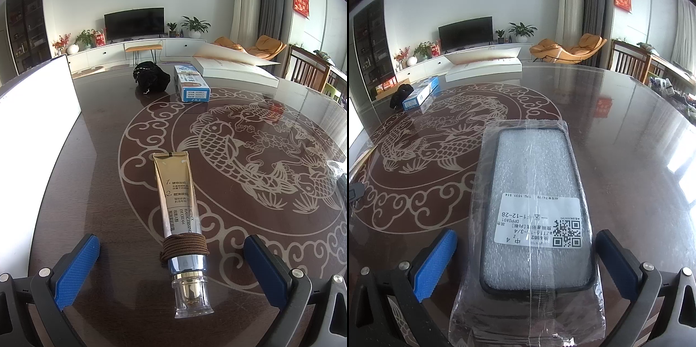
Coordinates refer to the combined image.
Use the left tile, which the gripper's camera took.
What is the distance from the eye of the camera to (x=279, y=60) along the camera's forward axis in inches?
67.57

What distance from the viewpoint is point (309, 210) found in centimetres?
13.2

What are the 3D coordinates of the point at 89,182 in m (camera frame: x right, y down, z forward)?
(-0.080, 0.008, 0.149)

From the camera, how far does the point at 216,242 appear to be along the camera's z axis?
11.6 cm

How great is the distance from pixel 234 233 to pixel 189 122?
5.70 inches

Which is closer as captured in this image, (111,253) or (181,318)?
(181,318)

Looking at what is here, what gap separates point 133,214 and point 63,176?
0.300 ft

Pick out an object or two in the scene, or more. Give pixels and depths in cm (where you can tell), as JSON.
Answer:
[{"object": "large white flat box", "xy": [233, 68], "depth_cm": 34.0}, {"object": "white panel", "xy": [2, 139]}, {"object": "dark round table", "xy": [272, 111], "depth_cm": 25.6}, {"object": "black pouch", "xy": [151, 76], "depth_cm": 25.2}, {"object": "gold eye-cream tube", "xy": [179, 205], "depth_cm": 11.6}]

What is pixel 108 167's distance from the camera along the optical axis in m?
0.16

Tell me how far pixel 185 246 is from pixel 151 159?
10.0 centimetres

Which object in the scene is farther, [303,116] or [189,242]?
[303,116]

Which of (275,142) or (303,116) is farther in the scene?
(303,116)

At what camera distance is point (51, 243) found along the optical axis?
0.355ft

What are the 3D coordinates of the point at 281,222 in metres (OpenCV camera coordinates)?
(0.094, 0.041, 0.125)

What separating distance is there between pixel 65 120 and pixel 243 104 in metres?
0.28

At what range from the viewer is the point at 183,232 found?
99 millimetres

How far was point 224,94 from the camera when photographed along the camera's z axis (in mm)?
280

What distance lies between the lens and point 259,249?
0.282 ft
